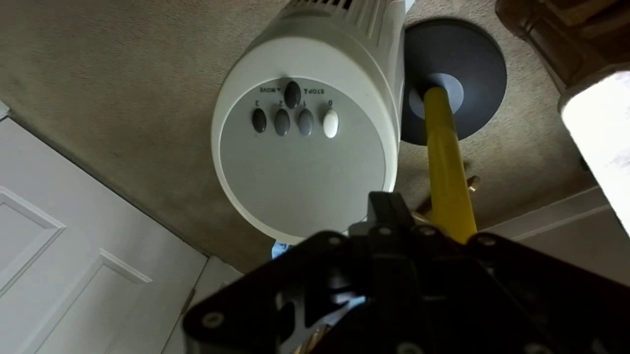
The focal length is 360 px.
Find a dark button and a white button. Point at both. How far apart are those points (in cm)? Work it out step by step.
Dark button: pixel (259, 120), depth ≈ 25.9 cm
White button: pixel (330, 123), depth ≈ 24.4 cm
Offset across the image ≈ 5.1 cm
Depth offset = 25.9 - 24.4 = 1.5 cm
Total distance = √(offset across the image² + depth offset²) = √(5.1² + 1.5²) = 5.3 cm
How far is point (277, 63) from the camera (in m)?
0.24
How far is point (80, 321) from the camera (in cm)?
116.1
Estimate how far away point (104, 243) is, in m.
1.32
